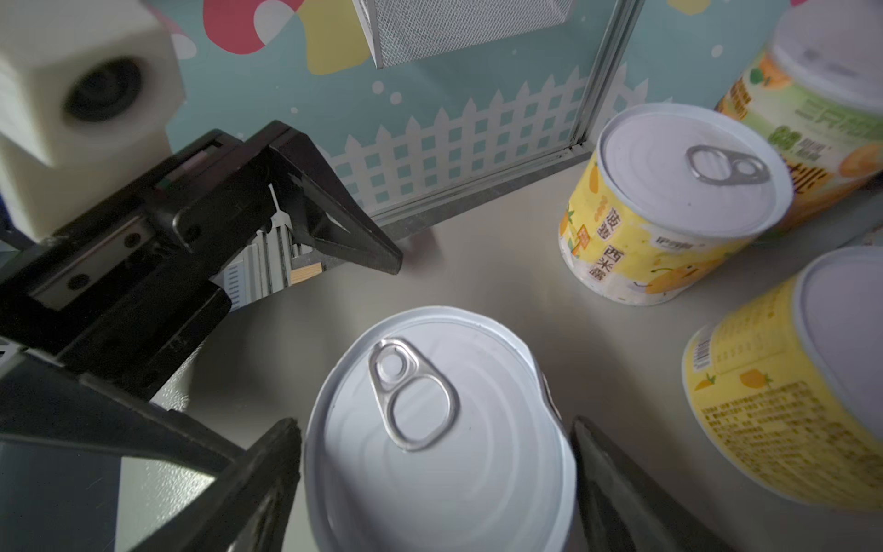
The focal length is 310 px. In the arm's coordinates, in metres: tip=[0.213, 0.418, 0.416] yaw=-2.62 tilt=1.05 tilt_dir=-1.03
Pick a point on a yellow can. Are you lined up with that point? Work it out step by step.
Yellow can: at (783, 372)
Spot straight below the gripper: (430, 440)
Gap right in the picture ≈ 0.118 m
Gap up in the picture ≈ 0.016 m
Picture right, in the arm's axes = (cos(yaw), sin(yaw)) = (cos(-2.62), sin(-2.62)) = (-0.867, -0.498)
Picture up, in the arm's axes = (-sin(yaw), cos(yaw)) = (0.498, -0.867)
Move = gap right × picture right + gap up × picture up = 0.118 × (-0.867, -0.498) + 0.016 × (0.498, -0.867) = (-0.094, -0.073) m
Goal = tip + move = (0.213, 0.418) + (-0.094, -0.073) = (0.119, 0.345) m
Distance to move = √((-0.094)² + (-0.073)²) = 0.119 m
Lined up (within 0.02 m)? 0.119 ≥ 0.02, so no
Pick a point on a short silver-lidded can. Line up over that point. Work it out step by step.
Short silver-lidded can: at (439, 464)
Spot straight below the gripper: (430, 440)
Gap right in the picture ≈ 0.003 m
Gap up in the picture ≈ -0.006 m
Picture right, in the arm's axes = (cos(yaw), sin(yaw)) = (cos(-2.62), sin(-2.62)) = (-0.867, -0.498)
Picture up, in the arm's axes = (-sin(yaw), cos(yaw)) = (0.498, -0.867)
Move = gap right × picture right + gap up × picture up = 0.003 × (-0.867, -0.498) + (-0.006) × (0.498, -0.867) = (-0.006, 0.004) m
Goal = tip + move = (0.213, 0.418) + (-0.006, 0.004) = (0.207, 0.422) m
Distance to move = √((-0.006)² + 0.004²) = 0.007 m
Lined up to begin with (within 0.02 m)? 0.007 < 0.02, so yes
